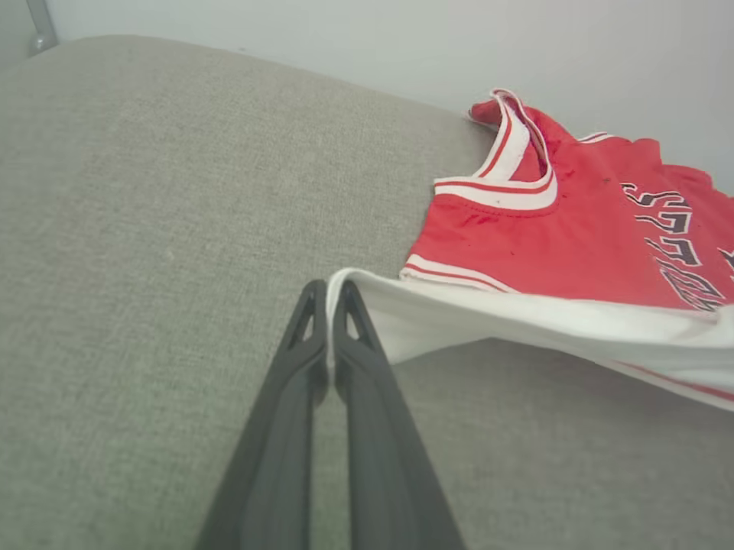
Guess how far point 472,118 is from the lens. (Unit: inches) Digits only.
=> 14.2
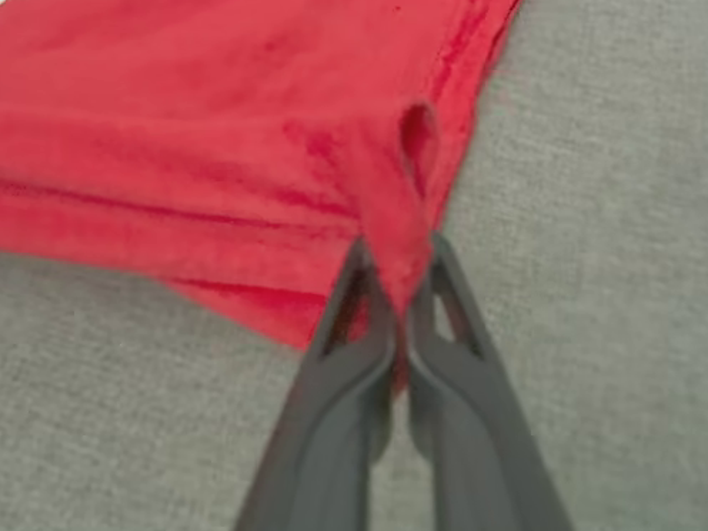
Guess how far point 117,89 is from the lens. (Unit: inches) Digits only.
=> 7.8
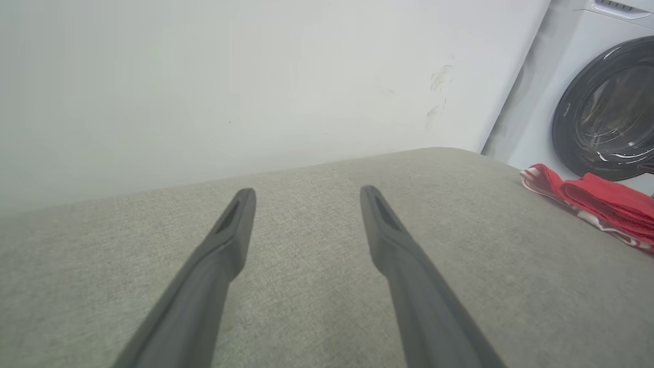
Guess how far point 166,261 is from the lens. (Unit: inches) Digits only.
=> 6.1
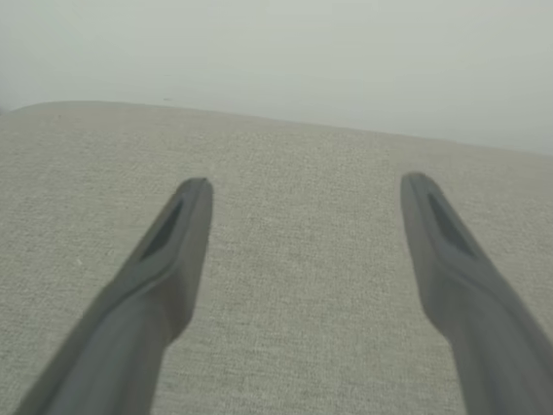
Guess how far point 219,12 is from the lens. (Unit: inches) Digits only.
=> 24.9
